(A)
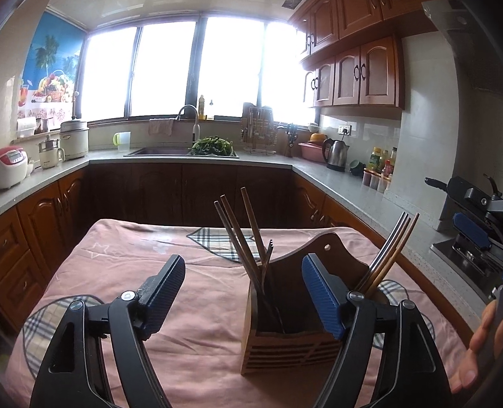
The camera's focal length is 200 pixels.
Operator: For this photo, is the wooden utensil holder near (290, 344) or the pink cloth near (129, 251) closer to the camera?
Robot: The wooden utensil holder
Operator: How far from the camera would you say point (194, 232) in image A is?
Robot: 49.2 cm
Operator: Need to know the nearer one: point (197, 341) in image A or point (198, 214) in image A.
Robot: Point (197, 341) in image A
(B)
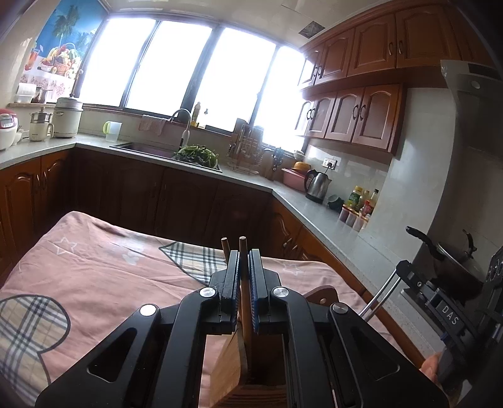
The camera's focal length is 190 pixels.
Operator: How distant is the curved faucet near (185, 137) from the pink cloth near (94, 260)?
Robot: 134.9 cm
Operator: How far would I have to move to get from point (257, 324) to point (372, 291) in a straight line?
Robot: 55.4 cm
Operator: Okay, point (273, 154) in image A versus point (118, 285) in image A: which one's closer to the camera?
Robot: Point (118, 285) in image A
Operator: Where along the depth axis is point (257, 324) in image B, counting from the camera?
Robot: 7.0 cm
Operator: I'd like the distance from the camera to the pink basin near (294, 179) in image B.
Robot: 162.7 cm
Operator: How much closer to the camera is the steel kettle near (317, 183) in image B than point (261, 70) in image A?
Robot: 28.4 cm
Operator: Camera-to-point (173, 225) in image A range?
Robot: 132.5 cm
